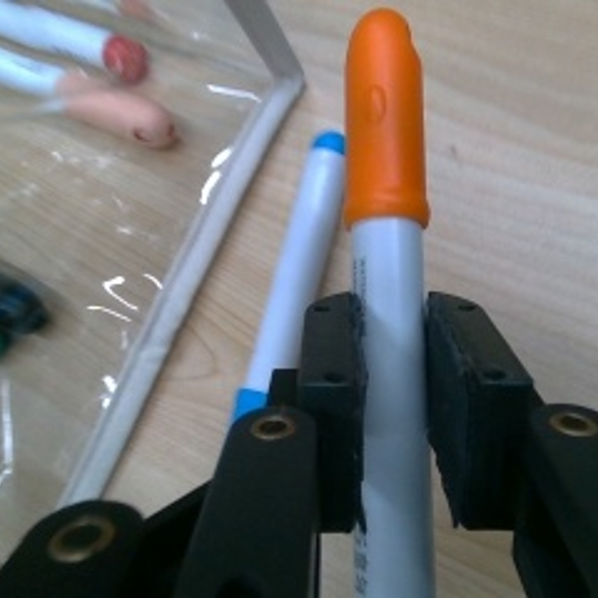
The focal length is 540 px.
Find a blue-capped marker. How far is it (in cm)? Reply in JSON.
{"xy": [297, 272], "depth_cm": 16.9}
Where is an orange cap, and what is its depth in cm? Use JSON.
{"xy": [384, 123], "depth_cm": 10.9}
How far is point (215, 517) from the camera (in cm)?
5.5
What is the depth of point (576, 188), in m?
0.18
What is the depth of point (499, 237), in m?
0.18
